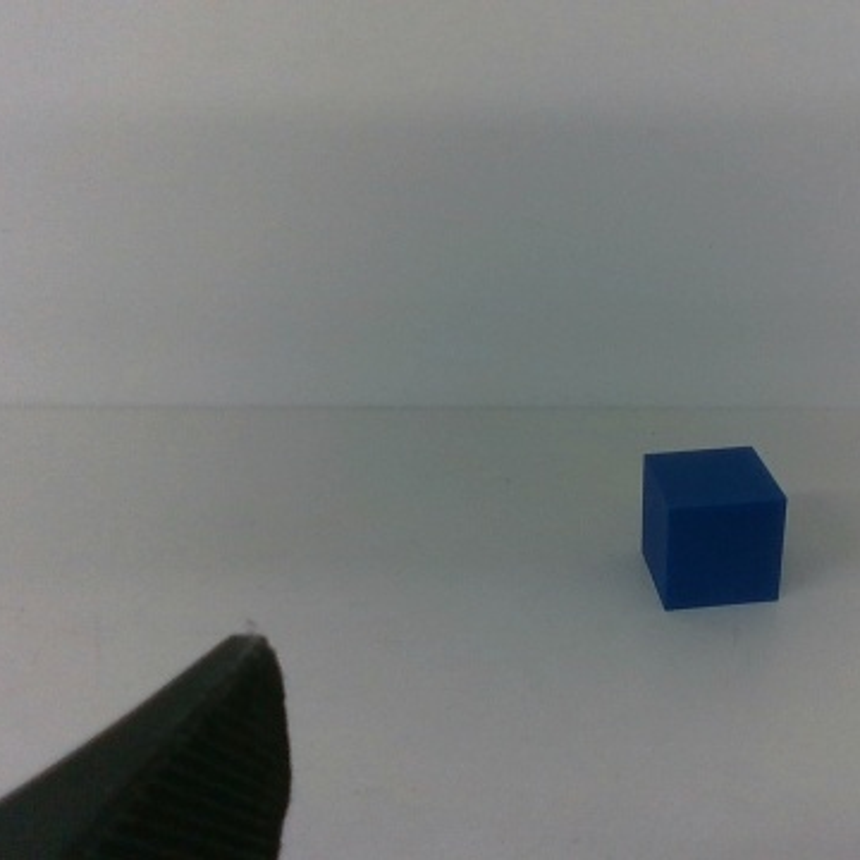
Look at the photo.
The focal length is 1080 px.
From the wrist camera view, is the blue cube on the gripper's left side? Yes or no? no
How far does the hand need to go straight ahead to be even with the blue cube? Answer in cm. 30.3cm
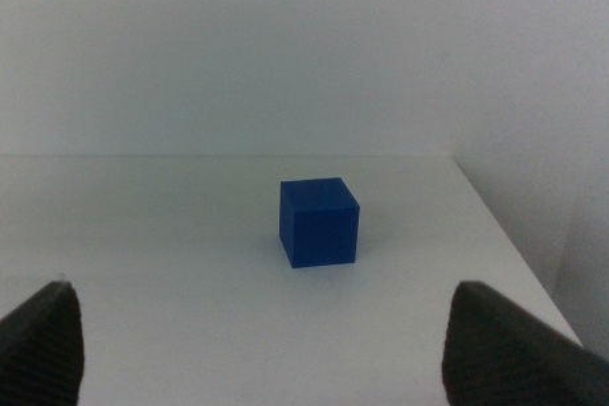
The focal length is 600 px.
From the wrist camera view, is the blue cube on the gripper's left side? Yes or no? no
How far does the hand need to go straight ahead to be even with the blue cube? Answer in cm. 30.4cm
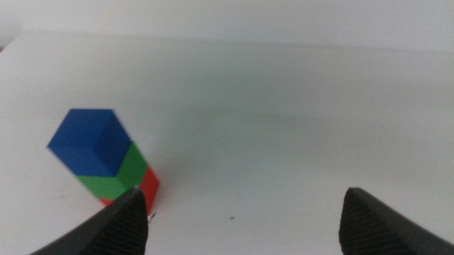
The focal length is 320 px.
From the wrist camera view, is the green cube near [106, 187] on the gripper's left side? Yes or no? yes
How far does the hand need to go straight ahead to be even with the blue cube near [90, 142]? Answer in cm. 17.4cm
